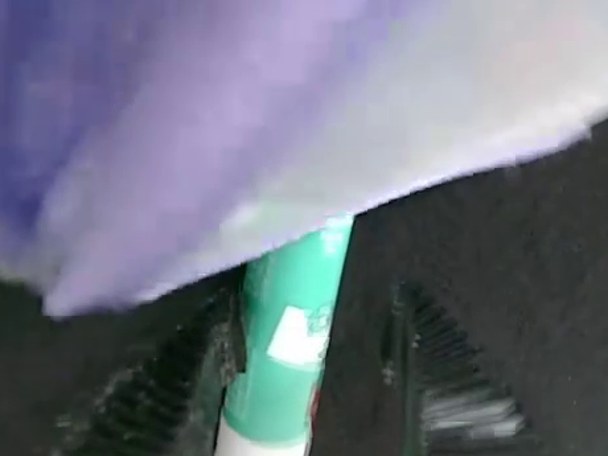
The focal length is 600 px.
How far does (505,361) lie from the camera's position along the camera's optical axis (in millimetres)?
181

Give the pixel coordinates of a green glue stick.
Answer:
(284, 364)

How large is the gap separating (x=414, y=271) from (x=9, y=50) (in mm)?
105

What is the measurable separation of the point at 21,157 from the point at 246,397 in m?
0.068

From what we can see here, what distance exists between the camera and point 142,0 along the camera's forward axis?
0.364ft

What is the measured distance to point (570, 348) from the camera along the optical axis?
19.2 centimetres

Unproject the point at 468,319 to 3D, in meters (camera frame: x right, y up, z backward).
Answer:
(0.046, -0.026, -0.170)

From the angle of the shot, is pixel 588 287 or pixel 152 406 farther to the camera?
pixel 588 287

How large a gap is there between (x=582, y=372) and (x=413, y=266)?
3.28 inches

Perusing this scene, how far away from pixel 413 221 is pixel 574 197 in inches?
2.10

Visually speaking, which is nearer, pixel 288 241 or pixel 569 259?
pixel 288 241

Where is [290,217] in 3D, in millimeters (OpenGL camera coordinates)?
(-3, 2, -131)

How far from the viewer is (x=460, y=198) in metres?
0.157

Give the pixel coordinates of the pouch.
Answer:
(279, 87)

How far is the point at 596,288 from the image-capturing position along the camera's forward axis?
188mm

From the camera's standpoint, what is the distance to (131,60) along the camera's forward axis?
114 mm

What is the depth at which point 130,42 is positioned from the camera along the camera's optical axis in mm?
113

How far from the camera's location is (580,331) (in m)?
0.192
